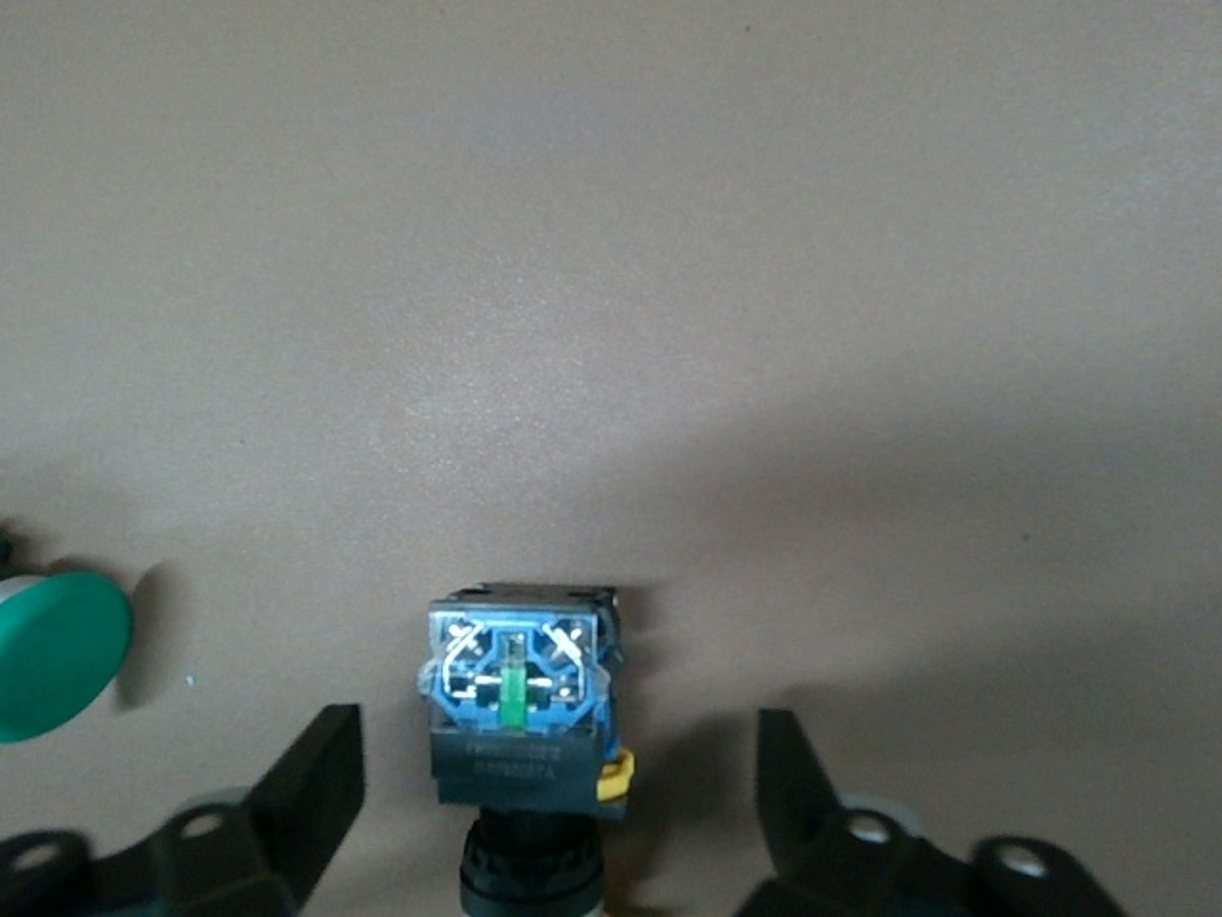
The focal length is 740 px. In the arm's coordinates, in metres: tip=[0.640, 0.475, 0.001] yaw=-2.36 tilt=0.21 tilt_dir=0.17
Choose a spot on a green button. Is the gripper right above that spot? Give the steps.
Green button: at (48, 661)
Spot straight below the gripper: (567, 730)
Error right in the image ≈ -0.112 m
Error up in the image ≈ 0.018 m
Image right, in the arm's axes = (cos(yaw), sin(yaw)) = (cos(-2.36), sin(-2.36)) = (-0.710, -0.704)
Image up, in the arm's axes = (-sin(yaw), cos(yaw)) = (0.704, -0.710)
Move = error right * image right + error up * image up = -0.112 * (-0.710, -0.704) + 0.018 * (0.704, -0.710) = (0.092, 0.066) m
Target = tip + move = (0.640, 0.475) + (0.092, 0.066) = (0.732, 0.541) m
Distance to move = sqrt(0.092^2 + 0.066^2) = 0.113 m
Lined up (within 0.02 m)? 0.113 >= 0.02, so no
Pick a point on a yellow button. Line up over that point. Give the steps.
Yellow button: at (615, 776)
Spot straight below the gripper: (567, 730)
Error right in the image ≈ 0.014 m
Error up in the image ≈ -0.001 m
Image right, in the arm's axes = (cos(yaw), sin(yaw)) = (cos(-2.36), sin(-2.36)) = (-0.710, -0.704)
Image up, in the arm's axes = (-sin(yaw), cos(yaw)) = (0.704, -0.710)
Move = error right * image right + error up * image up = 0.014 * (-0.710, -0.704) + (-0.001) * (0.704, -0.710) = (-0.011, -0.009) m
Target = tip + move = (0.640, 0.475) + (-0.011, -0.009) = (0.629, 0.466) m
Distance to move = sqrt((-0.011)^2 + (-0.009)^2) = 0.014 m
Already lined up (within 0.02 m)? 0.014 < 0.02, so yes
